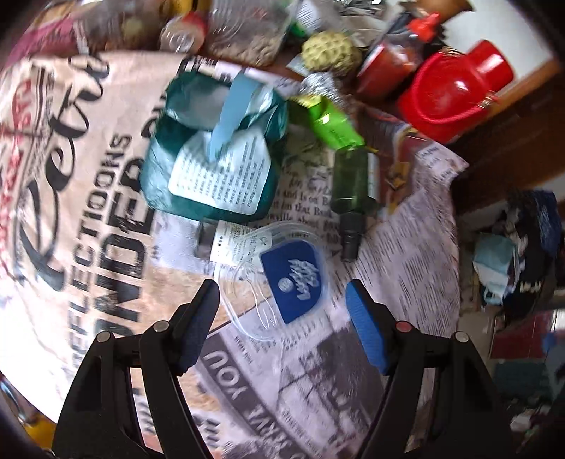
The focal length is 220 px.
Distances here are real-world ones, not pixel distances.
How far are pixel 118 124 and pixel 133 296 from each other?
150mm

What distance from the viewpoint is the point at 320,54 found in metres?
0.181

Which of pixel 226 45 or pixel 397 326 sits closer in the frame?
pixel 397 326

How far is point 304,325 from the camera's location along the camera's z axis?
14.9 centimetres

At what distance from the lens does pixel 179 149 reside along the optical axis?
0.399 ft

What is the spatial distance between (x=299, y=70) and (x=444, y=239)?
0.284 metres

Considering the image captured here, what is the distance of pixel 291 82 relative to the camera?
203 millimetres

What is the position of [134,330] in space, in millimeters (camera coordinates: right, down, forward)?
(-103, 72, 113)

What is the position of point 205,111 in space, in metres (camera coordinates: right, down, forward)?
(-0.050, -0.074, 0.119)

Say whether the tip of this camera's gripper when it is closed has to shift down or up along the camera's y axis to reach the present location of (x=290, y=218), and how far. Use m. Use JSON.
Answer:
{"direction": "up", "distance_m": 0.042}

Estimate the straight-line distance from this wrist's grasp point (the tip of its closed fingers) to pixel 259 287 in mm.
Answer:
25

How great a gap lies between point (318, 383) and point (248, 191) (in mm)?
157

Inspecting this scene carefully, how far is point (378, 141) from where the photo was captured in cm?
22.5

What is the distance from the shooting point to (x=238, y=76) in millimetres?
124

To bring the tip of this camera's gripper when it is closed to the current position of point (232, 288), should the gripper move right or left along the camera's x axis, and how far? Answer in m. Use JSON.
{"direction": "left", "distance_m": 0.034}

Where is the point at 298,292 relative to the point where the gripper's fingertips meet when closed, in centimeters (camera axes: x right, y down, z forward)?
(1.0, 0.5, -0.3)

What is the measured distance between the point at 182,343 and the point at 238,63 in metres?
0.263

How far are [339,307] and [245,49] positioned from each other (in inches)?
11.11

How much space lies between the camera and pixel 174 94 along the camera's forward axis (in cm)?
11.2

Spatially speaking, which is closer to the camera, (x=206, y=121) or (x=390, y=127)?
(x=206, y=121)

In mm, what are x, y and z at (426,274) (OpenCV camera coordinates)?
(160, 53, 200)

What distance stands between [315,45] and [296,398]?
0.346 meters

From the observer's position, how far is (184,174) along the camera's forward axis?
0.124 meters

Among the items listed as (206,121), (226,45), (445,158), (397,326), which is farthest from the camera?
(445,158)

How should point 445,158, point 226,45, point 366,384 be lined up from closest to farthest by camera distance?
1. point 366,384
2. point 226,45
3. point 445,158

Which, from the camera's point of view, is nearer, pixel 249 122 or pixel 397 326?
pixel 397 326

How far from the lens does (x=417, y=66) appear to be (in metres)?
0.176
